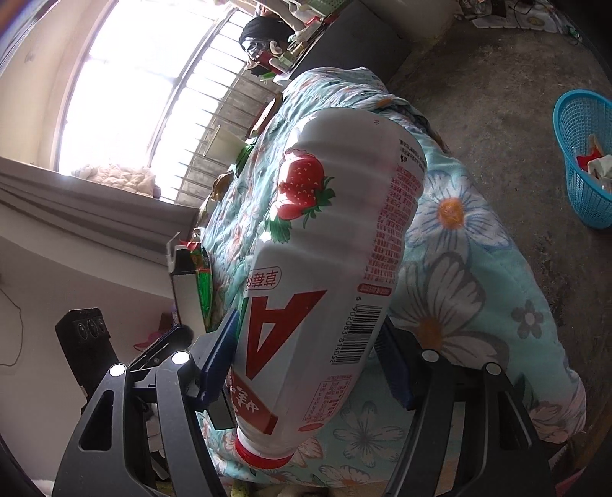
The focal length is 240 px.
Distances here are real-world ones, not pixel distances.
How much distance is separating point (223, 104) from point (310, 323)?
7.973ft

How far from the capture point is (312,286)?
7.7 cm

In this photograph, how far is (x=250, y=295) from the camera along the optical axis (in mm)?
87

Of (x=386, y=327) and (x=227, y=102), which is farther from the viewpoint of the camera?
(x=227, y=102)

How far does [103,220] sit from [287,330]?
1.73 m

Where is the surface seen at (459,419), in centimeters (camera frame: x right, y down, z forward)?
(7.1, 7.6, 6.8)

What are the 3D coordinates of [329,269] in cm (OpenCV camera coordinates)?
(0.9, 0.6, 7.6)

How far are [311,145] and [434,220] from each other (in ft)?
0.26

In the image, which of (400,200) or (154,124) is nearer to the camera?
(400,200)

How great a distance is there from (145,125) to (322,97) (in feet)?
8.23

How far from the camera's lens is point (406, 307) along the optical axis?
0.11 metres

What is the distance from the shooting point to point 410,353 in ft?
0.25

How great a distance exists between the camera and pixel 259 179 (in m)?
0.32

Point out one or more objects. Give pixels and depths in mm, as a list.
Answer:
- bottle [329,275]: 76 mm

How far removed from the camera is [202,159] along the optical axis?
2.18m

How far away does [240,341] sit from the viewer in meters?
0.09

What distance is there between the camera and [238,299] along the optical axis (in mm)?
296

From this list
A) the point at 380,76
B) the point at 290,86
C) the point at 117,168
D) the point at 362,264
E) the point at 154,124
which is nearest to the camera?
the point at 362,264
